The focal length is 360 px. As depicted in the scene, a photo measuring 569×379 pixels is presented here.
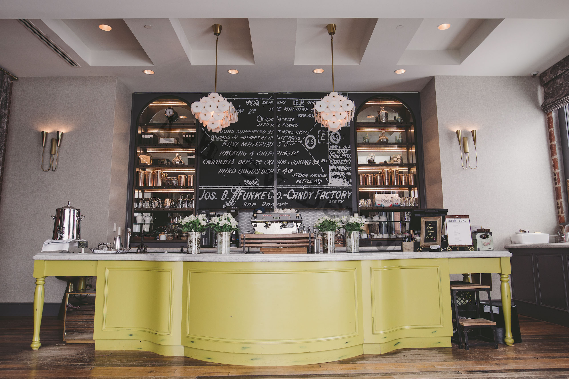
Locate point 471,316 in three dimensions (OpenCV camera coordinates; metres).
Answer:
(1.84, 1.25, 3.55)

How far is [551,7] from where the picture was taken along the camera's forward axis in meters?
3.45

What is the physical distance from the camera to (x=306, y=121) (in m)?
5.84

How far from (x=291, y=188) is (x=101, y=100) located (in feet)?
10.1

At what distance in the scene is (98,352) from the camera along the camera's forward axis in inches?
126

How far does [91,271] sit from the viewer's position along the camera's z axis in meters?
3.38

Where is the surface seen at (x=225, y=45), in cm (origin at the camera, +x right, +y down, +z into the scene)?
(-80, -193, 485)

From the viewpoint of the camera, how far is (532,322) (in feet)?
14.0

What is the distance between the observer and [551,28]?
4.18 m

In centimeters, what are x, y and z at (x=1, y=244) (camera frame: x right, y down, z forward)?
(-391, 76, 498)

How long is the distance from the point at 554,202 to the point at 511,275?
4.07 feet

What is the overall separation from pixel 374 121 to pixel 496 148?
5.97ft

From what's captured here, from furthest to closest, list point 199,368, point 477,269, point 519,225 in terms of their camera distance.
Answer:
point 519,225
point 477,269
point 199,368

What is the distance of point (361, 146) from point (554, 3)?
2973mm

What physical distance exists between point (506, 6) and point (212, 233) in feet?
15.2

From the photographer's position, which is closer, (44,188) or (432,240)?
(432,240)

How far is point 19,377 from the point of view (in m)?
2.66

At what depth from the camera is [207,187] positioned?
18.6 ft

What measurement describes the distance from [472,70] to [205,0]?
12.8ft

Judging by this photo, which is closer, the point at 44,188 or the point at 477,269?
the point at 477,269

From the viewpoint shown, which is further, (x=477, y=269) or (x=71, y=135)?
(x=71, y=135)

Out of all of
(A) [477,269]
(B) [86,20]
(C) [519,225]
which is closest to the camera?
(A) [477,269]

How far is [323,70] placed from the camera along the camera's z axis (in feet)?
16.7
